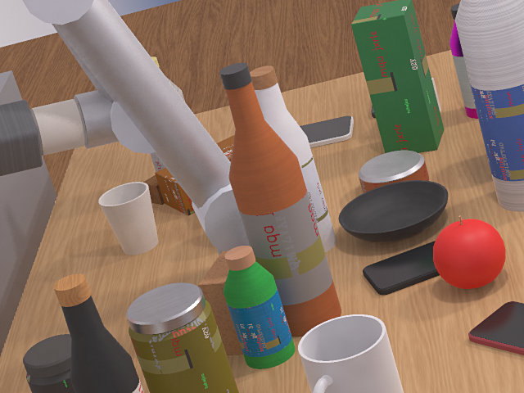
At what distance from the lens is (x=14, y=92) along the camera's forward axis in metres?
2.417

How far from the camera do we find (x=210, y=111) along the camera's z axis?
7.982 feet

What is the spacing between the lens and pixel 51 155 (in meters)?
5.105

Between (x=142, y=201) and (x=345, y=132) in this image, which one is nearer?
(x=142, y=201)

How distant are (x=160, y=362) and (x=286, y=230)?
0.209m

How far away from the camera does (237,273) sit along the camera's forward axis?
1.630 m

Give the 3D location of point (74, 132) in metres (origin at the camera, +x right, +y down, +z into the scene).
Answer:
(-0.204, -0.070, 1.711)

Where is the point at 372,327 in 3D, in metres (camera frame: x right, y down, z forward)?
(0.105, 0.125, 1.501)

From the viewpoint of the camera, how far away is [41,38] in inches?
253.61

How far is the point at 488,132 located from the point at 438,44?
329.3 centimetres

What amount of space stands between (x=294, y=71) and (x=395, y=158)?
3.244m

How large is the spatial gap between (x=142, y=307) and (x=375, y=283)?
30.6 cm

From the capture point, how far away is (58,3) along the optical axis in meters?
1.619

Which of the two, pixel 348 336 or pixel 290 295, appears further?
pixel 290 295

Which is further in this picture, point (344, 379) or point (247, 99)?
point (247, 99)

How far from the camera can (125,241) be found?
6.595 feet

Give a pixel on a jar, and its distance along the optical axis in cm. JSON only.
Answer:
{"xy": [49, 365], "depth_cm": 154.1}

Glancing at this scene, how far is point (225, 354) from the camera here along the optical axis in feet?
5.197
